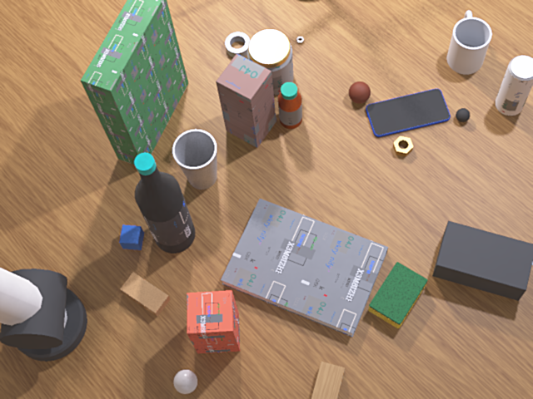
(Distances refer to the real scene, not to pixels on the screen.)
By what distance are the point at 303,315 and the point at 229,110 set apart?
394 mm

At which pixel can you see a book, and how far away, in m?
(305, 267), 1.504 m

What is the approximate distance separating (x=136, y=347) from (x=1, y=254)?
318 mm

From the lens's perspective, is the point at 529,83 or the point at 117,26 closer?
the point at 117,26

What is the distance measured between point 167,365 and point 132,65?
0.51m

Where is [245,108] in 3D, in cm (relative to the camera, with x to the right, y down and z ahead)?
(-3.8, -16.1, 151.0)

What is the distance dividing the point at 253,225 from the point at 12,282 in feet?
1.43

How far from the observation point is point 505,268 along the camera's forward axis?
1.45 meters

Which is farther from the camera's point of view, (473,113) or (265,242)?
(473,113)

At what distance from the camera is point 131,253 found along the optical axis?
5.115 feet

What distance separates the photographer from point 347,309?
1469 mm

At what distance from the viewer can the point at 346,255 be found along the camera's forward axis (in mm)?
1509

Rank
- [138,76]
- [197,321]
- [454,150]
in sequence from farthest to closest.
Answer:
[454,150], [138,76], [197,321]

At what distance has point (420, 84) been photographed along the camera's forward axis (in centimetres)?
166.9

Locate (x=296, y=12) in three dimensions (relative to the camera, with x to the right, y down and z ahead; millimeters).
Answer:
(61, -385, 1754)

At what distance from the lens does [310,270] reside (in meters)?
1.50

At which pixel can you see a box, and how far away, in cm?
(246, 100), 147.7 cm

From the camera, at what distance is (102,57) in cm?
139.6

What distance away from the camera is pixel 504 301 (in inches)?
58.42
